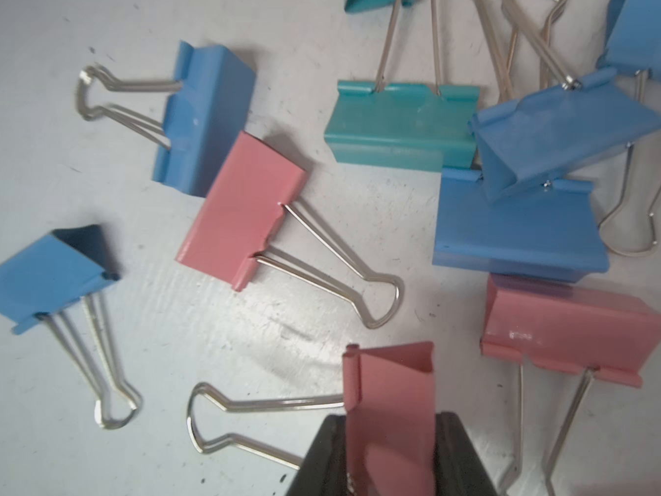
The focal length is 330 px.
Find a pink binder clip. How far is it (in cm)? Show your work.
Pixel: (259, 183)
Opposite edges: (207, 195), (401, 293)
Apparent size = √((401 - 207)² + (293 - 195)²) = 217 px
Real size ≈ 7.5 cm
Distance = focal length × real size / apparent size = 330 × 7.5 / 217 = 11.4 cm
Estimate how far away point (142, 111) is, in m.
0.134
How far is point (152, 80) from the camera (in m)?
0.133
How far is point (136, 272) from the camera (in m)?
0.137
